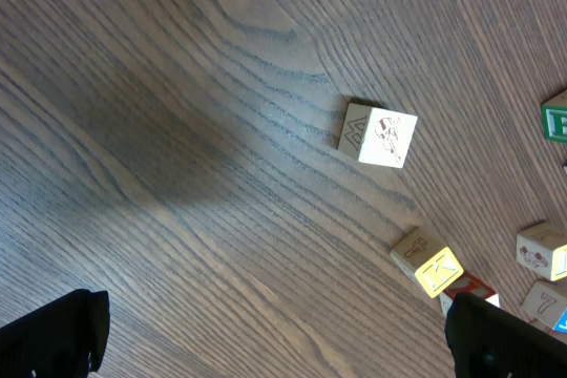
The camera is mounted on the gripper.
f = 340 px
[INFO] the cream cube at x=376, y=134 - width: 3.9 cm
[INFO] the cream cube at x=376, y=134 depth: 19.0 cm
